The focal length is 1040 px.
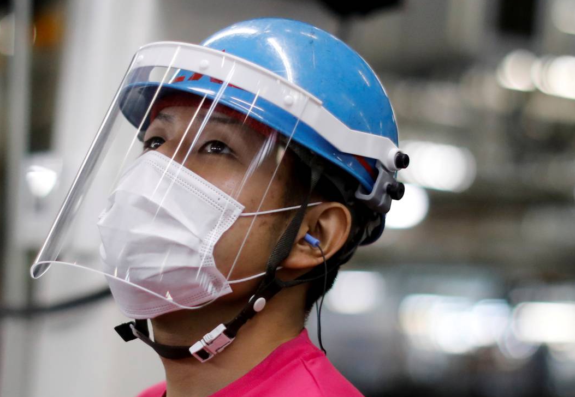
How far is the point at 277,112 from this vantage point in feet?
4.80

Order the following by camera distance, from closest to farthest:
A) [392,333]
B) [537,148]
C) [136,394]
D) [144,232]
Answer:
[144,232]
[136,394]
[537,148]
[392,333]

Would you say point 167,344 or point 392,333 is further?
point 392,333

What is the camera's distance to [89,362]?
273 centimetres

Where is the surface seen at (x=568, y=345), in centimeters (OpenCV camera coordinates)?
(597, 314, 2192)

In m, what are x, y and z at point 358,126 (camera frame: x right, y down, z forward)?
(0.11, -0.11, 1.54)

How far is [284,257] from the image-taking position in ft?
4.86

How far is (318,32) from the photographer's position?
1.60 metres

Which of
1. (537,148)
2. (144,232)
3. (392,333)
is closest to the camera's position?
(144,232)

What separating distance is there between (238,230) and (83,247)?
1.27m

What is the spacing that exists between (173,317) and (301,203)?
9.8 inches

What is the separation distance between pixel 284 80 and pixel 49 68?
3180 mm

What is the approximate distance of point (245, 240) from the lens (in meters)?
1.48

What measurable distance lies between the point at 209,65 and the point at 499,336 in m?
20.8

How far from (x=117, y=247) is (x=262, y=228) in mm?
209

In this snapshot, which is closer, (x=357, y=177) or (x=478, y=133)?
(x=357, y=177)

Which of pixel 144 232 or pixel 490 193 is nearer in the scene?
pixel 144 232

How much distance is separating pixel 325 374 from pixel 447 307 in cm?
2442

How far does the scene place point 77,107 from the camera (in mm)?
2869

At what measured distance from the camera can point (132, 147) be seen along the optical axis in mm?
1709

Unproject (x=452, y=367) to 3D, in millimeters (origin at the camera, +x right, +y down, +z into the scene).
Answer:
(2454, 2512, 15398)

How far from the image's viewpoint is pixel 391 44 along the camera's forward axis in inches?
411

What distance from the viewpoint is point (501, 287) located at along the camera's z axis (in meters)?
23.1
